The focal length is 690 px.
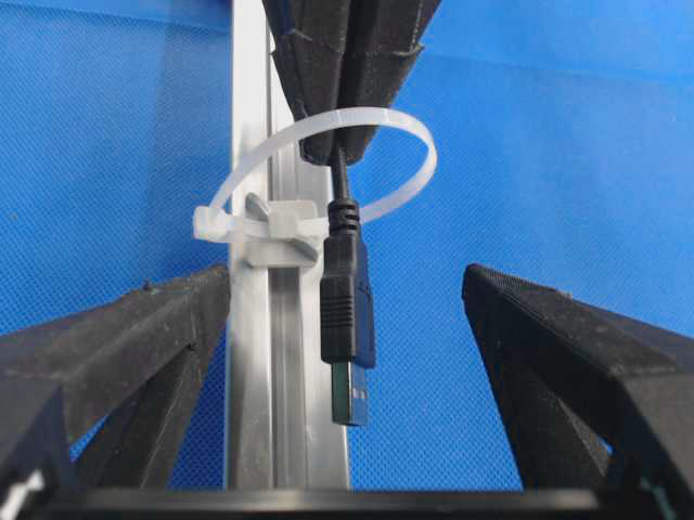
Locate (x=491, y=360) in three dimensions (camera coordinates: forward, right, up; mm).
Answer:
(141, 32, -21)

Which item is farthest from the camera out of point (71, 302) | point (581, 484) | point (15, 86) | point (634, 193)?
point (634, 193)

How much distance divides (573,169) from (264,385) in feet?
0.503

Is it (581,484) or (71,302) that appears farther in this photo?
(71,302)

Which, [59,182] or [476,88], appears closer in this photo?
[59,182]

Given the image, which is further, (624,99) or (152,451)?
(624,99)

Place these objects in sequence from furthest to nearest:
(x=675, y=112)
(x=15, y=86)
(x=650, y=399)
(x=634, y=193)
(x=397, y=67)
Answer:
1. (x=675, y=112)
2. (x=634, y=193)
3. (x=15, y=86)
4. (x=397, y=67)
5. (x=650, y=399)

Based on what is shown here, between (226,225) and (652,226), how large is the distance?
16.2 centimetres

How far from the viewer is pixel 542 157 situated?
10.07 inches

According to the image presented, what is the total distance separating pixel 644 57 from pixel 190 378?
0.249 m

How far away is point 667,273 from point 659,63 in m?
0.105

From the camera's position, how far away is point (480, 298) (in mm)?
144

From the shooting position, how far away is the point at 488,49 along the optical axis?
0.278 meters

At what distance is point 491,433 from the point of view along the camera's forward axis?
20.2 centimetres

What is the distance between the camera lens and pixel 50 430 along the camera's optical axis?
0.250 ft

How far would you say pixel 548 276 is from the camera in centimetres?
23.1

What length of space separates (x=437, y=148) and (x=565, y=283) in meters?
0.065

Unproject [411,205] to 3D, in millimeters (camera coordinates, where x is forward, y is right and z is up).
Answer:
(235, 26, 17)

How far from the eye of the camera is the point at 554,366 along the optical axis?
10.4 cm

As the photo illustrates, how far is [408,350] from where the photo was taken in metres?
0.209

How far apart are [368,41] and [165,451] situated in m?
0.093

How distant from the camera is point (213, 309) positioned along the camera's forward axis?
0.145m

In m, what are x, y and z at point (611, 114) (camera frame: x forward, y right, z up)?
(0.273, 0.110, 0.056)
